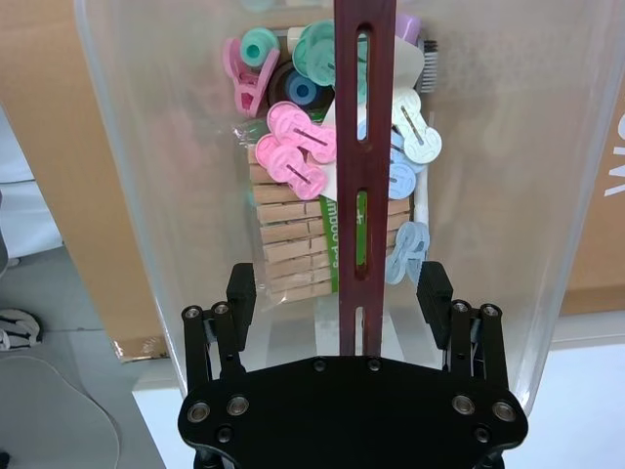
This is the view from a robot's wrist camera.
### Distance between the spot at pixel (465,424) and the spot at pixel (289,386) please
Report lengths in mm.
50 mm

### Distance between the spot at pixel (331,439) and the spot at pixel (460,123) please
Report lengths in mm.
262 mm

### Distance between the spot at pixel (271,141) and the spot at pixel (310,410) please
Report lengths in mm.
190 mm

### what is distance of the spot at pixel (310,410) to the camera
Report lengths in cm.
10.8 cm

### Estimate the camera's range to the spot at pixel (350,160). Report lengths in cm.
13.7 cm

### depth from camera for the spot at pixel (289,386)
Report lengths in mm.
115 mm

